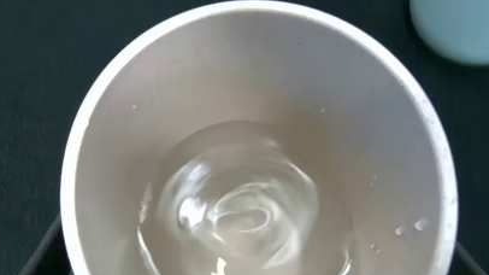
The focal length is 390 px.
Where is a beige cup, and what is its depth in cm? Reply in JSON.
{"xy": [260, 62], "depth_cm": 9.5}
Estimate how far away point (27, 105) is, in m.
0.199
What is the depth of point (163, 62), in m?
0.088
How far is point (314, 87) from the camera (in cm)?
9.6
